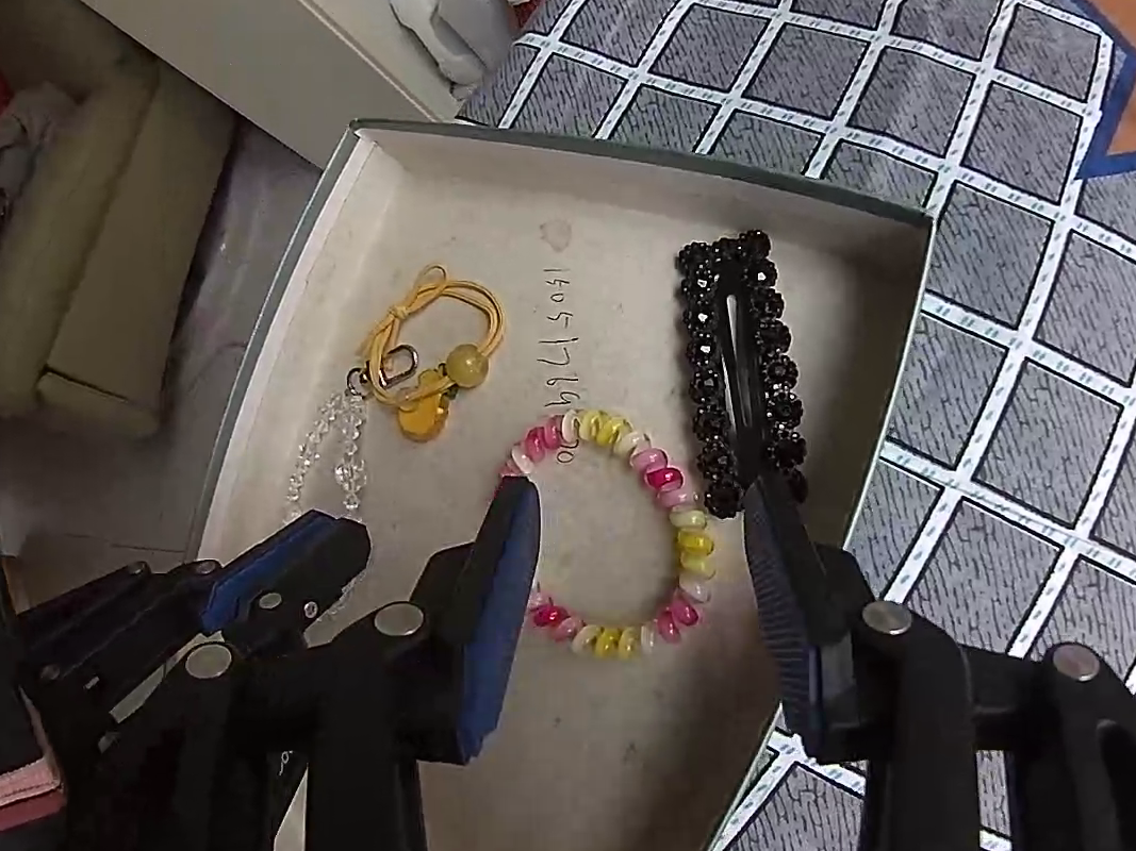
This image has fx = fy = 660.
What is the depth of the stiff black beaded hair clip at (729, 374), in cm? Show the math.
Real size ≈ 2.9 cm
Edge pixels: (690, 379), (797, 367)
Apparent size = √((797 - 690)² + (379 - 367)²) = 108 px
Distance = focal length · real size / apparent size = 660 · 2.9 / 108 = 17.7 cm
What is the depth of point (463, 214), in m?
0.24
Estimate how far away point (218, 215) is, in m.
1.17
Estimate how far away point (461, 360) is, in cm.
20.5
